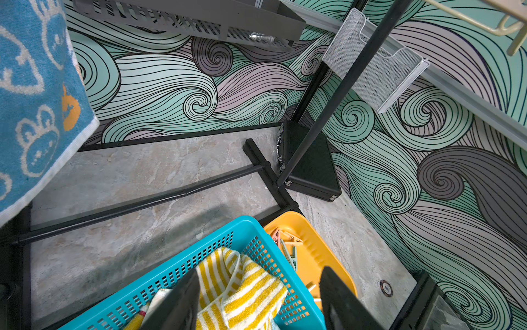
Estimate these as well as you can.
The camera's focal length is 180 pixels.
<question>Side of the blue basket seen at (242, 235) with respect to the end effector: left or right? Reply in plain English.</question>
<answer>The side of the gripper that the blue basket seen at (242, 235) is on is the left.</answer>
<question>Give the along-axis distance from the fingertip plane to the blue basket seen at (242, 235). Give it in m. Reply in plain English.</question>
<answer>Only counting the approach direction, the blue basket seen at (242, 235) is forward of the fingertip plane by 0.240 m.</answer>
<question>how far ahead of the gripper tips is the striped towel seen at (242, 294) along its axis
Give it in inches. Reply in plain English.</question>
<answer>Looking down the gripper's axis, the fingertips are behind the striped towel seen at (242, 294) by 4.0 in.</answer>
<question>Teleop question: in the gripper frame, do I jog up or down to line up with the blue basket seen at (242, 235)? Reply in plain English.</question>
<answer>In gripper coordinates, pointing straight at the blue basket seen at (242, 235) requires the gripper to move down.</answer>
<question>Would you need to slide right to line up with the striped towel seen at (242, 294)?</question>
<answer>no</answer>
